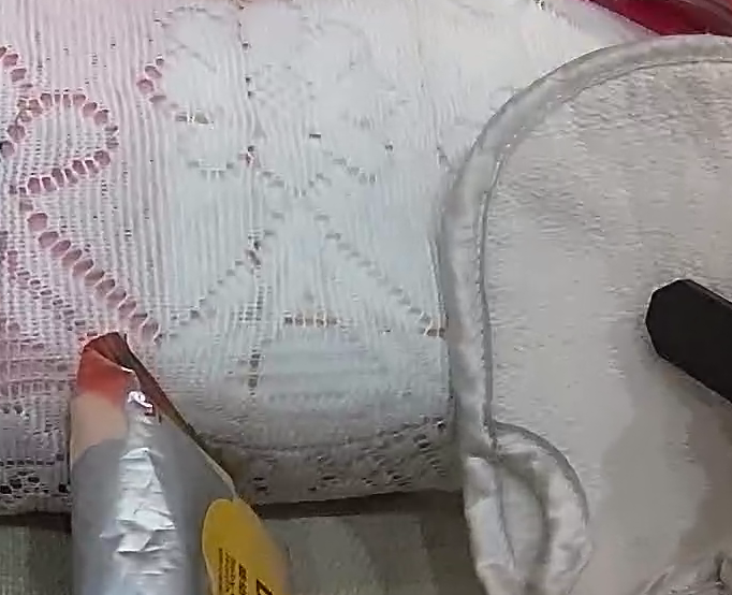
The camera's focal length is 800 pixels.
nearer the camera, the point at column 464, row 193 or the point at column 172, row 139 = the point at column 172, row 139
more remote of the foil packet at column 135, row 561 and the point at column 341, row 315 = the point at column 341, row 315
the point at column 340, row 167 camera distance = 16 cm
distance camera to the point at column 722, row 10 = 24 cm
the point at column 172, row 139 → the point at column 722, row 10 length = 20 cm
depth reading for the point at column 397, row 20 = 18 cm
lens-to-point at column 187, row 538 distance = 11 cm
